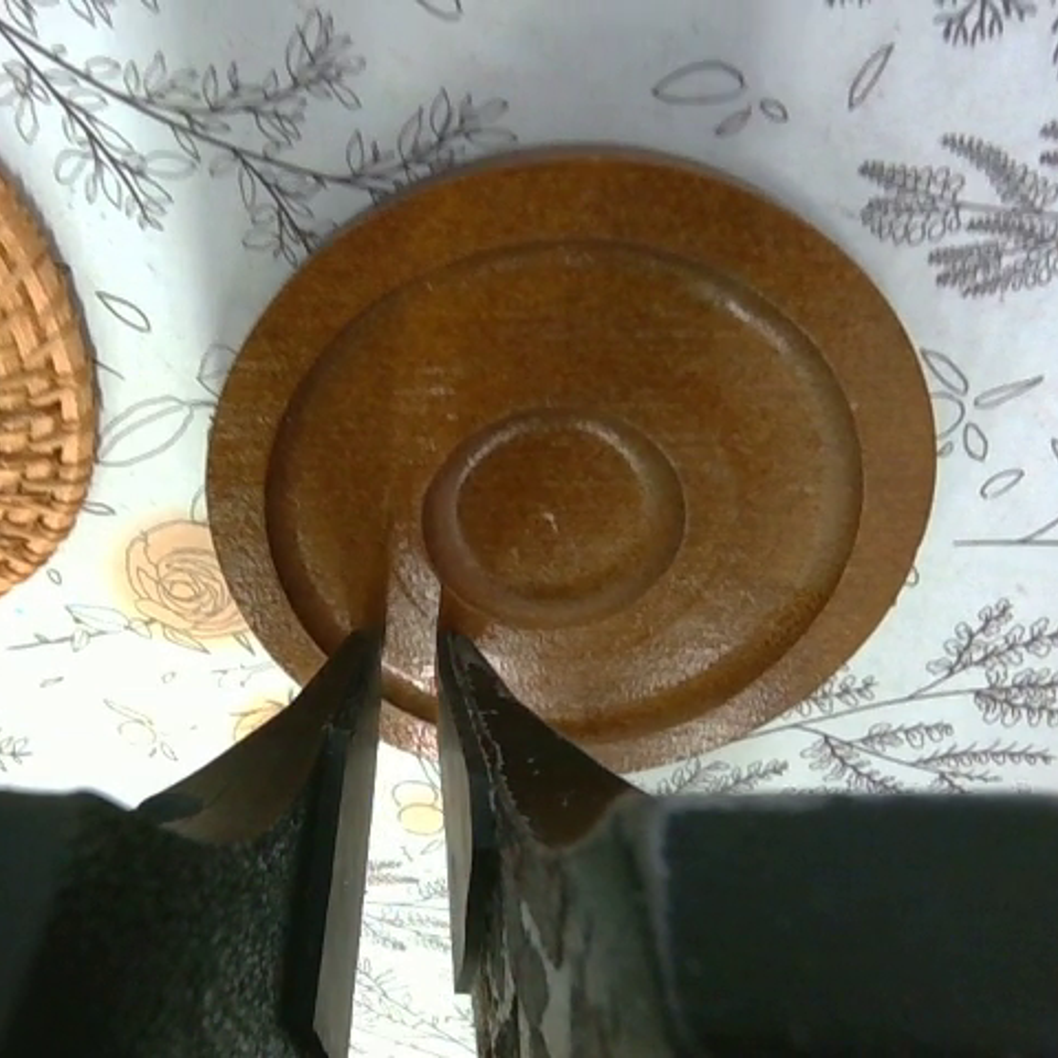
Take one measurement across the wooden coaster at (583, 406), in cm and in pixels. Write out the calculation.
Physical size ≈ 10.9 cm
Edge pixels: (240, 359), (920, 535)
Size in pixels = √((920 − 240)² + (535 − 359)²) = 702 px
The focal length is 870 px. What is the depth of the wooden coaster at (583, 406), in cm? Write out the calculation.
Distance from the camera = focal length × physical size / size in pixels = 870 × 10.9 / 702 = 13.5 cm
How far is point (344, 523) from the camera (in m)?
0.146
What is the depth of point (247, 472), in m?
0.140
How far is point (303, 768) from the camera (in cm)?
8.5
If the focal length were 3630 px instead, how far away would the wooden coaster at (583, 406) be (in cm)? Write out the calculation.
Distance from the camera = focal length × physical size / size in pixels = 3630 × 10.9 / 702 = 56.4 cm
